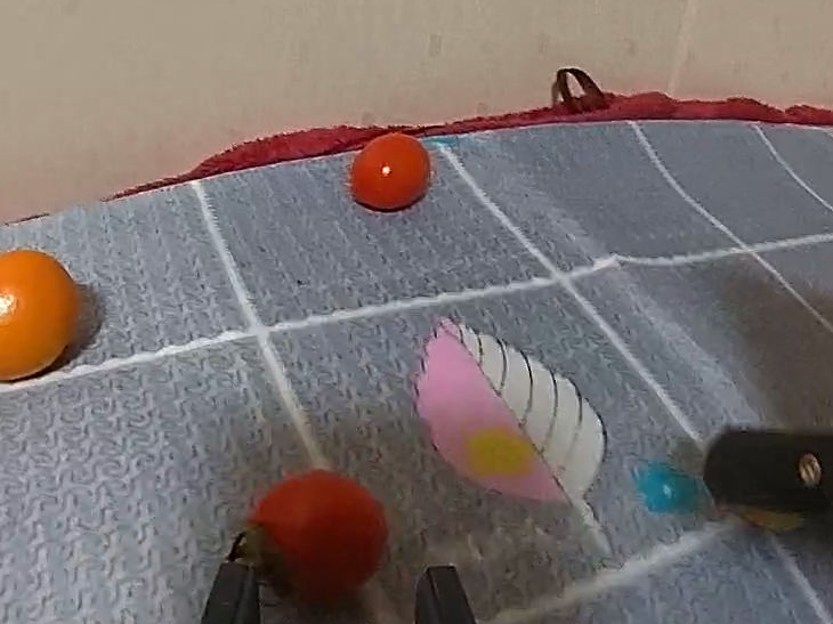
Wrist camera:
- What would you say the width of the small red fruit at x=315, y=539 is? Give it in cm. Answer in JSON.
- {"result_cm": 2.7}
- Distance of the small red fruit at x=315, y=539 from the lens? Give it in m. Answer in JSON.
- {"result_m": 0.134}
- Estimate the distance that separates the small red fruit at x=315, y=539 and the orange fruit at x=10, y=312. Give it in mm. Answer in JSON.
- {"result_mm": 104}
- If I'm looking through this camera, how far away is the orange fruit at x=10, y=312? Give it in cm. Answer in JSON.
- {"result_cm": 17.3}
